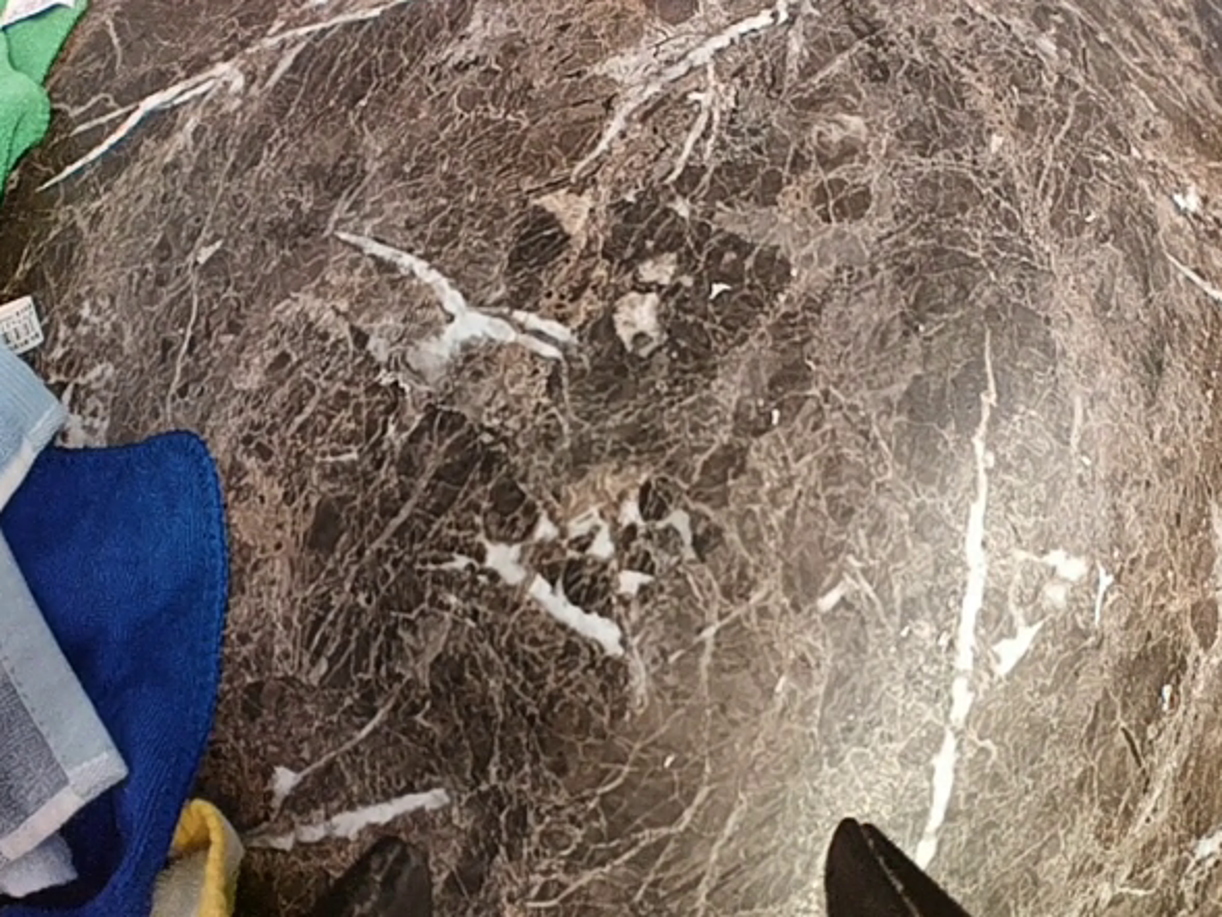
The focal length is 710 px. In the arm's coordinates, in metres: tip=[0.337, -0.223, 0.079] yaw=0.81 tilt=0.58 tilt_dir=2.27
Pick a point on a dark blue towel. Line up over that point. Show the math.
Dark blue towel: pixel (117, 530)
Going straight down, the gripper lands at: (607, 771)
Gap right in the image: about -0.125 m
Gap up in the image: about 0.055 m
Image right, in the arm's axes = (cos(yaw), sin(yaw)) = (cos(0.81), sin(0.81)) = (0.689, 0.724)
Image up, in the arm's axes = (-sin(yaw), cos(yaw)) = (-0.724, 0.689)
Move = gap right * image right + gap up * image up = -0.125 * (0.689, 0.724) + 0.055 * (-0.724, 0.689) = (-0.126, -0.053) m
New position = tip + move = (0.337, -0.223) + (-0.126, -0.053) = (0.211, -0.276) m
Length of the move = sqrt((-0.126)^2 + (-0.053)^2) = 0.137 m
Lined up to begin with (within 0.02 m)? 0.137 >= 0.02, so no
